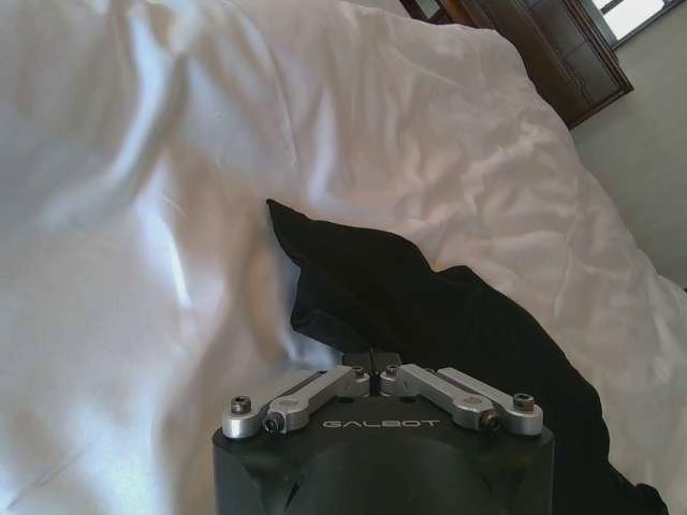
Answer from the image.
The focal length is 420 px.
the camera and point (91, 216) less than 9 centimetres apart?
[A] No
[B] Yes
[A]
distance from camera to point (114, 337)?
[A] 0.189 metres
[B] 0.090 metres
[A]
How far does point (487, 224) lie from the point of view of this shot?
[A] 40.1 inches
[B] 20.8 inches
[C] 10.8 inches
[B]
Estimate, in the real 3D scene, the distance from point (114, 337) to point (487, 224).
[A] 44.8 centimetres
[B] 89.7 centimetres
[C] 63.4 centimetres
[A]
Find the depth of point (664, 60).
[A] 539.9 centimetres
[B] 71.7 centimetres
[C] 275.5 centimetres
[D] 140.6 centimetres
[C]
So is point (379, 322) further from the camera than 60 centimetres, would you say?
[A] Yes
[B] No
[B]
